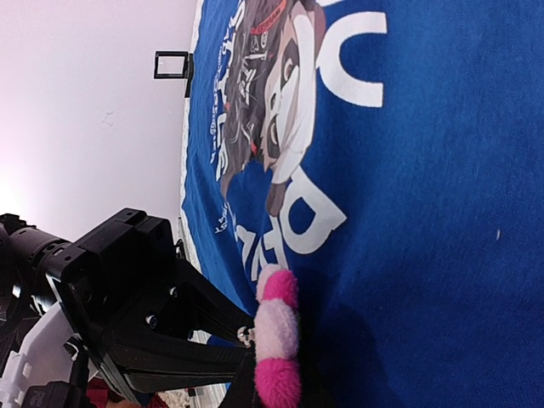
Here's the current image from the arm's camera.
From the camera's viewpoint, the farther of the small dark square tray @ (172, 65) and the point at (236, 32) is the small dark square tray @ (172, 65).
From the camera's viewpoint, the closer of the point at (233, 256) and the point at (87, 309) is the point at (87, 309).
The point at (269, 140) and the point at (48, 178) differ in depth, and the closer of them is the point at (269, 140).
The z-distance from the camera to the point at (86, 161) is 64.9 centimeters.
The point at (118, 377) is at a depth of 11.3 centimeters.
